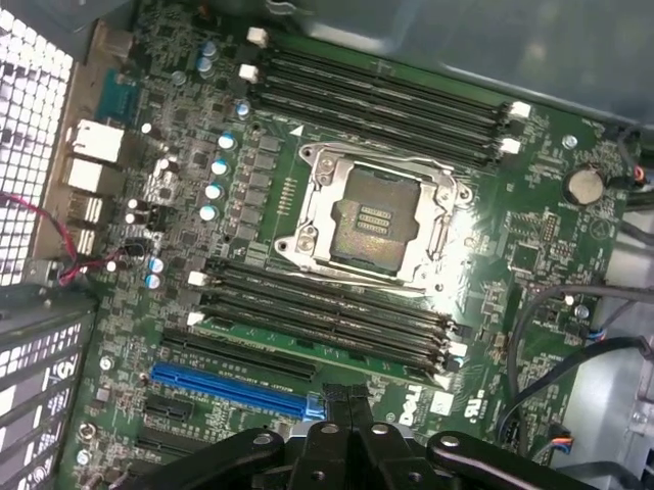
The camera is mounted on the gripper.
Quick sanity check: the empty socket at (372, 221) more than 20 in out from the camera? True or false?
false
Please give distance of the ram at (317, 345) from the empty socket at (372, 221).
3.1 in
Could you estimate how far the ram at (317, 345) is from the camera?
Approximately 9.0 in.
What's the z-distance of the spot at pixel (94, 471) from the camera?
9.4 in.
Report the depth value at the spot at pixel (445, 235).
Estimated at 9.2 in.
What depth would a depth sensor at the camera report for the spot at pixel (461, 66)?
Its depth is about 8.8 in.
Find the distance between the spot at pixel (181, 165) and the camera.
I'd say 9.2 in.
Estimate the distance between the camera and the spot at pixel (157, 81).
That's 9.1 in.
